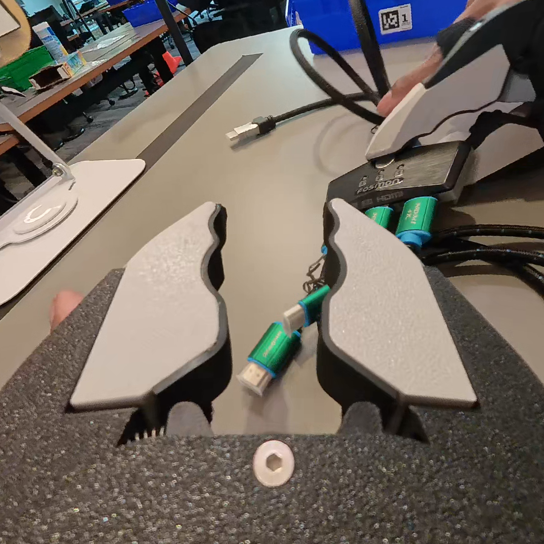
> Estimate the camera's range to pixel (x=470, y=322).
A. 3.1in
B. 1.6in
A
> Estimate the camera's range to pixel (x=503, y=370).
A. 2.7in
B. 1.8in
A
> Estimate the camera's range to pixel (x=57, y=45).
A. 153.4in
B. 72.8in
B
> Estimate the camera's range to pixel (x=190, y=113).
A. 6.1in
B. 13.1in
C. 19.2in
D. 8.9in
C
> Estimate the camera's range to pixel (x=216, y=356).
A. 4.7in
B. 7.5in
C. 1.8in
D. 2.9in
D
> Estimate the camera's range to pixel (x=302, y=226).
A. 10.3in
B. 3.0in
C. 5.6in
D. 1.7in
A
